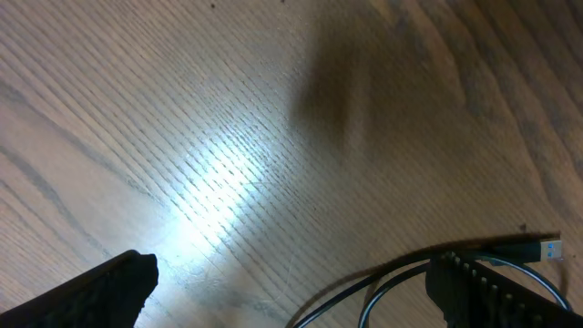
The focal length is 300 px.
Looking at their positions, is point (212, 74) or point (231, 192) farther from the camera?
point (231, 192)

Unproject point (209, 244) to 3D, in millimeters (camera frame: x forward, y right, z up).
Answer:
(209, -59, -56)

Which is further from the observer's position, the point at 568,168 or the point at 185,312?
the point at 185,312

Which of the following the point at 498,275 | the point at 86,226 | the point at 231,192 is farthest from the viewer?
the point at 86,226

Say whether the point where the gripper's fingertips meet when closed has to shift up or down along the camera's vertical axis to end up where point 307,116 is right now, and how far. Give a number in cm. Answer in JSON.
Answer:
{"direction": "up", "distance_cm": 6.3}

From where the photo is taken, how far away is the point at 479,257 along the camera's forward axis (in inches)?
7.37

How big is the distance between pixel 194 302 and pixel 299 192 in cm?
12.3

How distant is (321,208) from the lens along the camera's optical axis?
0.631 ft

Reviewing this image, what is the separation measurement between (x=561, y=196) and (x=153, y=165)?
0.834 feet

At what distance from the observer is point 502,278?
2.98 inches

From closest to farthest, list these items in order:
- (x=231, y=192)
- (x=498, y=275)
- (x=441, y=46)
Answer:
(x=498, y=275) → (x=441, y=46) → (x=231, y=192)

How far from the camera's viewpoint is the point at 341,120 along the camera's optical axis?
0.175 m

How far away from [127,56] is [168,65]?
0.086 feet

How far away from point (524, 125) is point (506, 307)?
139 mm

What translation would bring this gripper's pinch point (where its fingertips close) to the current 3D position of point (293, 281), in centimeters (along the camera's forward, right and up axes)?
(11.5, 0.1, -5.0)

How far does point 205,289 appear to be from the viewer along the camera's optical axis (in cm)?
22.1

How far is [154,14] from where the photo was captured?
0.169m

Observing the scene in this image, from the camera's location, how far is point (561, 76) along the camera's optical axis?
0.157m

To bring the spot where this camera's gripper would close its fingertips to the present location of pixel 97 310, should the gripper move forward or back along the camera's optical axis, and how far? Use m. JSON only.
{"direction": "back", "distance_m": 0.022}

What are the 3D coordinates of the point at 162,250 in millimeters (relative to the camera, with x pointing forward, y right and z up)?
(214, -95, -62)

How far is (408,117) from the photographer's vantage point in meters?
0.170

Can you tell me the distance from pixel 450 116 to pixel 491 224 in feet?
0.247

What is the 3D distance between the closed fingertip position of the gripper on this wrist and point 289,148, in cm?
9.8

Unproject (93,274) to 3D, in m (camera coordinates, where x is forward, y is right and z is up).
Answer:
(0.073, -0.050, -0.028)

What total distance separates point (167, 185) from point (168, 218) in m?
0.025

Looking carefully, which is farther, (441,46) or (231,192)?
(231,192)

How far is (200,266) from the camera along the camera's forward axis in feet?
0.705
